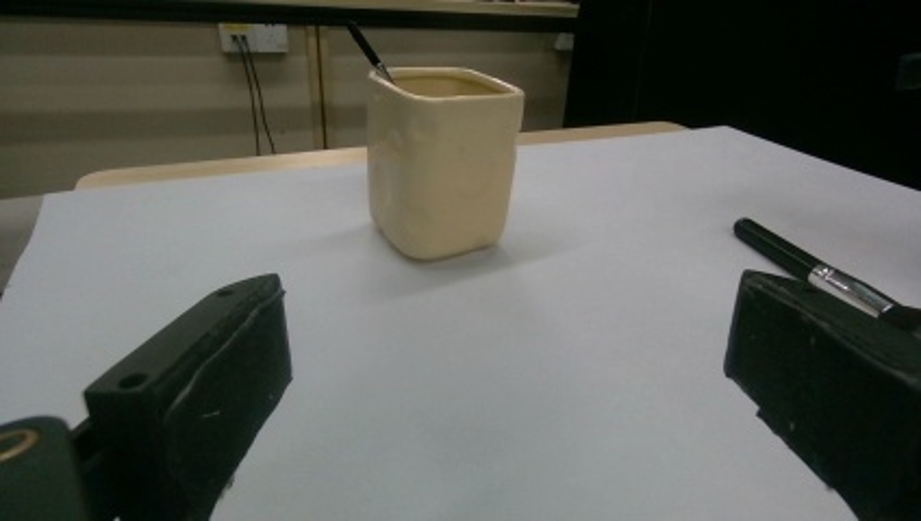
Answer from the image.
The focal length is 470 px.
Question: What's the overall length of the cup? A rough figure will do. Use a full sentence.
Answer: A ruler laid along the cup would read about 134 mm.

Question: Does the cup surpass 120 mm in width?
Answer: no

